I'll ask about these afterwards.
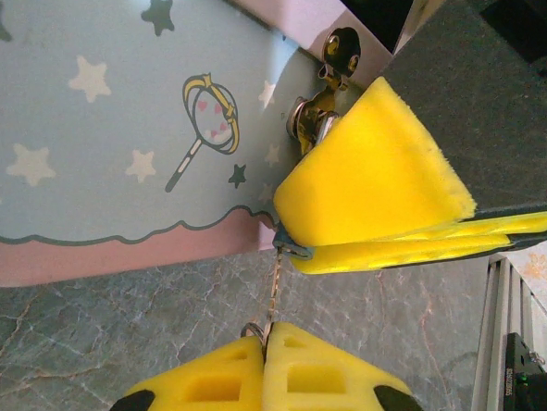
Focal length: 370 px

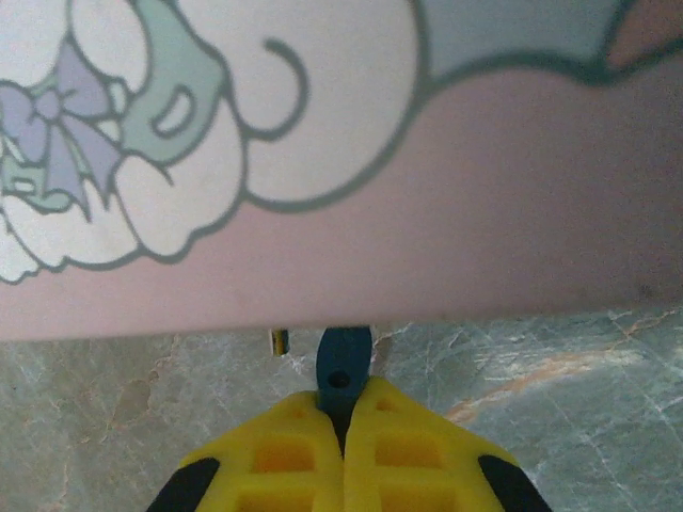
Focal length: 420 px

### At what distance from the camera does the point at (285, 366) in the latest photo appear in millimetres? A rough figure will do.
149 millimeters.

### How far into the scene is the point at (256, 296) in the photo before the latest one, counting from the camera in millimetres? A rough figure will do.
222 millimeters.

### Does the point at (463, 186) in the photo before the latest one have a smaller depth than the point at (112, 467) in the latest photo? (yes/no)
Yes.

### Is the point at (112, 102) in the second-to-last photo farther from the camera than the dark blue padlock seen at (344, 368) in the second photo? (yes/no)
No.

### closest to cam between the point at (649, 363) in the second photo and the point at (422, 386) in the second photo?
The point at (649, 363) in the second photo.

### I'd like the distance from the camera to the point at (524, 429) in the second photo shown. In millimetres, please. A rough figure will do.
113 millimeters.

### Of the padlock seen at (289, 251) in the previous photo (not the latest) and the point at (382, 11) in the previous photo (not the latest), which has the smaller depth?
The padlock seen at (289, 251) in the previous photo (not the latest).

